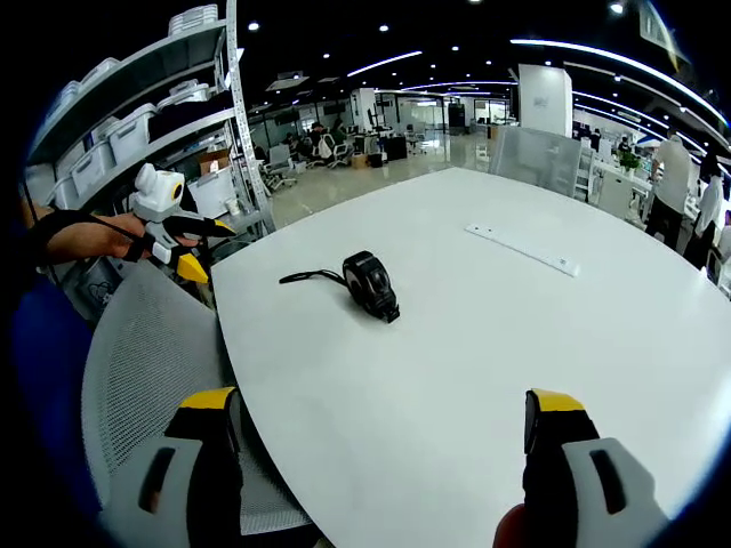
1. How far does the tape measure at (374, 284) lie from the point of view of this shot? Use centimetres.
34.4cm
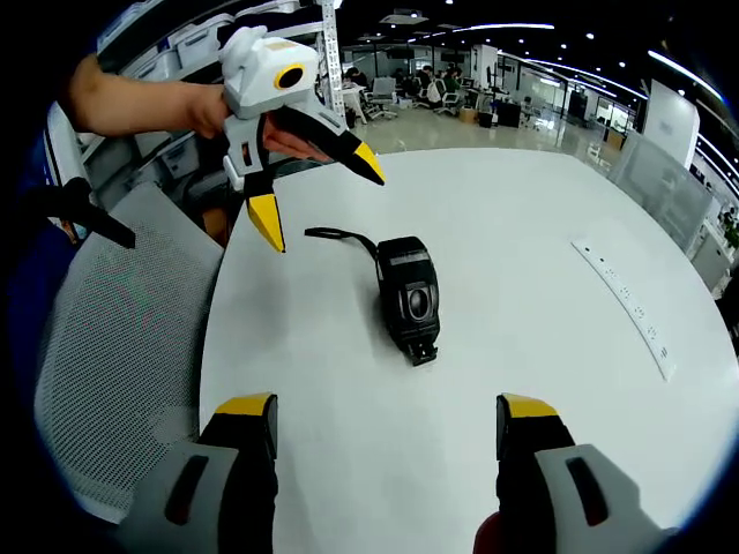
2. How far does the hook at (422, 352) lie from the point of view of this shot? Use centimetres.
21.4cm
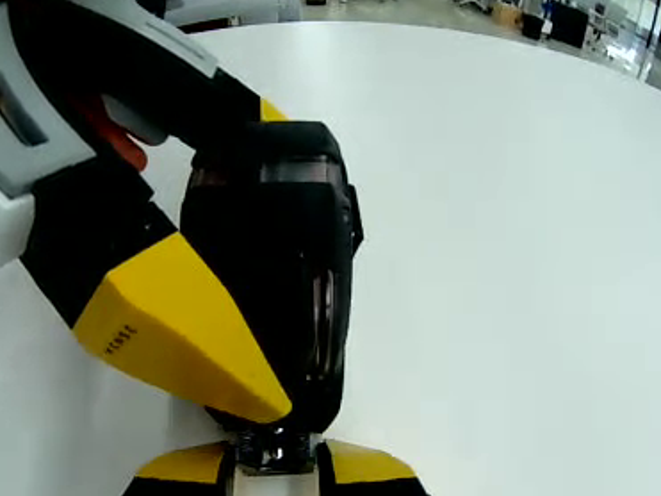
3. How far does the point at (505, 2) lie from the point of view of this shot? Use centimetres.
375.7cm
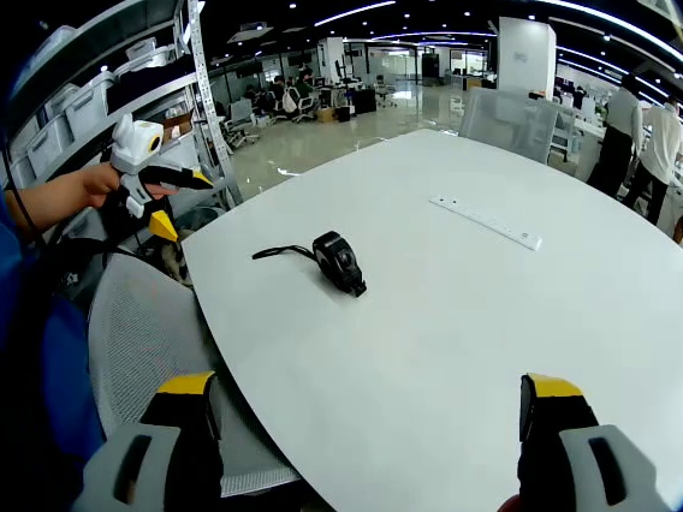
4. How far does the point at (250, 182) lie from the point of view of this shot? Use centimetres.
301.4cm
